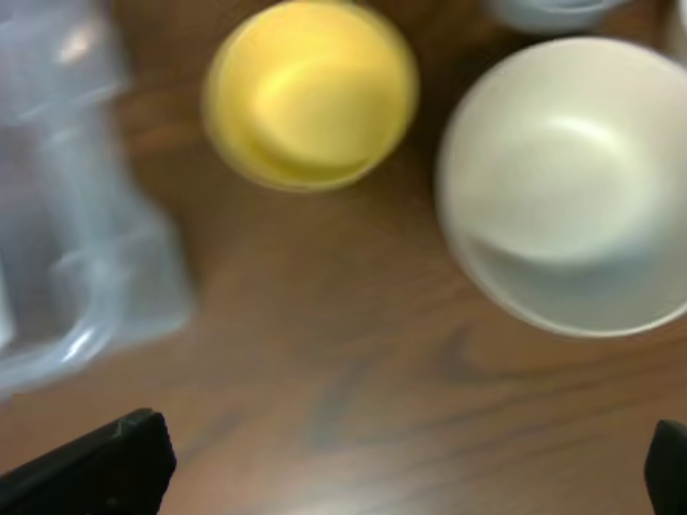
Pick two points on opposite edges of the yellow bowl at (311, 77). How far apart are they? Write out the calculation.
Physical span ≈ 12.5 cm
Edge pixels: (205, 95), (415, 95)
Apparent span = 415 - 205 = 210 px
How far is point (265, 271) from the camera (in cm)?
32.6
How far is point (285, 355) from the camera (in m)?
0.320
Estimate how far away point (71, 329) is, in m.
0.319
